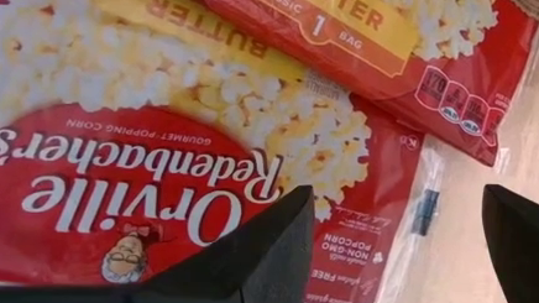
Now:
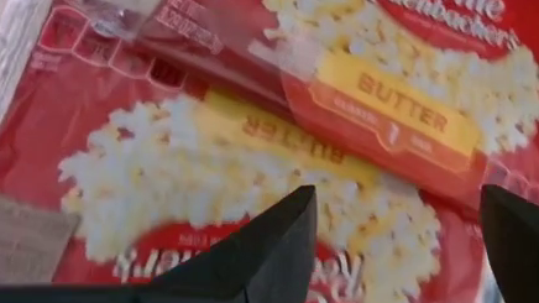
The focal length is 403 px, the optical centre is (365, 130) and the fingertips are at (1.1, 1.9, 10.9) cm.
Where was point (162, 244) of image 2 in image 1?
[47, 128]
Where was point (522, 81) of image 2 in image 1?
out of view
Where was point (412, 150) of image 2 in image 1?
[340, 46]
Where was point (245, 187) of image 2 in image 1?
[148, 73]
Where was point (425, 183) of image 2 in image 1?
[356, 85]
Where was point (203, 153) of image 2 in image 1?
[97, 32]
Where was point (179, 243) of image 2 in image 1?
[68, 128]
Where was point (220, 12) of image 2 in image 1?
out of view
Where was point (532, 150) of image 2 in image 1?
[477, 60]
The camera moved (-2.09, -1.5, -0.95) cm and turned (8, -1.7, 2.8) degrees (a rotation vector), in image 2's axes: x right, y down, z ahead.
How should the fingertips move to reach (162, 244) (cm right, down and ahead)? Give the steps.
Match in image 1: (47, 128)
Lens distortion: small
Without the rotation = (47, 128) rotated by (-8, 1.7, -2.8) degrees = (64, 199)
Disparity in x = 64 - 162 = -98 px
Pixels from centre = 64 - 365 = -301 px
Depth = (focal length * move right - pixels from centre * move ahead) / disparity = (403 * (-2.09) - (-301) * (-0.95)) / (-98) = (-842.27 - 285.95) / (-98) = -1128.22 / (-98) = 11.5 cm
Right of the camera = (x - centre x) * depth / focal length = (162 - 365) * 11.5 / 403 = -5.8 cm
Down from the camera = (y - centre y) * depth / focal length = (244 - 130) * 11.5 / 403 = 3.3 cm
Offset = (right, down, depth) - fingertips = (-5.8, 3.3, 11.5) - (1.1, 1.9, 10.9) = (-6.9, 1.4, 0.6) cm
Between the fingers? no
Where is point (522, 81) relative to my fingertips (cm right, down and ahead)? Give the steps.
Match in image 1: out of view, so can't triangulate
Estimated depth ≈ 16.2 cm
Right of the camera = (x - centre x) * depth / focal length = (522 - 365) * 16.2 / 403 = 6.3 cm
Down from the camera = (y - centre y) * depth / focal length = (81 - 130) * 16.2 / 403 = -2.0 cm
Offset = (right, down, depth) - fingertips = (6.3, -2.0, 16.2) - (1.1, 1.9, 10.9) = (5.2, -3.9, 5.3) cm
Between the fingers? no
